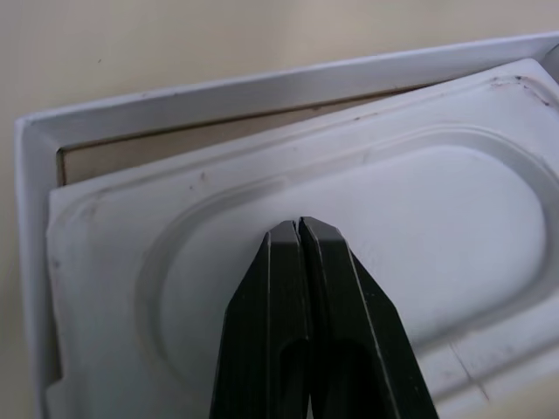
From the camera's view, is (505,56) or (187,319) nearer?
(187,319)

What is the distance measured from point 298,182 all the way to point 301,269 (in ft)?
0.134

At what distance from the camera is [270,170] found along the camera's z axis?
0.103 metres

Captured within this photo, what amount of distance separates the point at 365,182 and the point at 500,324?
5.4cm

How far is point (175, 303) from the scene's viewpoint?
0.090 meters

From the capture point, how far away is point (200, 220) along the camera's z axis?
3.81 inches

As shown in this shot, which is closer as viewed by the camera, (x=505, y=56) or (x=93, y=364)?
(x=93, y=364)

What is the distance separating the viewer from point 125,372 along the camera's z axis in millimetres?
80

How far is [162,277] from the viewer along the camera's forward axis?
91 mm

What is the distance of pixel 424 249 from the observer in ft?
0.339

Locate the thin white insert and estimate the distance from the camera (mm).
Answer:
(402, 236), 104 mm

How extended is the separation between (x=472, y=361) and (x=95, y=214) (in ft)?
0.347

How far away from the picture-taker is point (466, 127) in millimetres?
117

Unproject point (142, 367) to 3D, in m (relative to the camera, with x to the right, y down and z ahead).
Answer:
(-0.031, 0.038, 0.081)

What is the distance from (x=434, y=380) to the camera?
0.281 feet

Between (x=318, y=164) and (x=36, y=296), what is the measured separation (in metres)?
0.082

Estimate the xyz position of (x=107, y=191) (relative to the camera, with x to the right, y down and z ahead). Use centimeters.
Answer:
(-4.6, -0.5, 9.4)
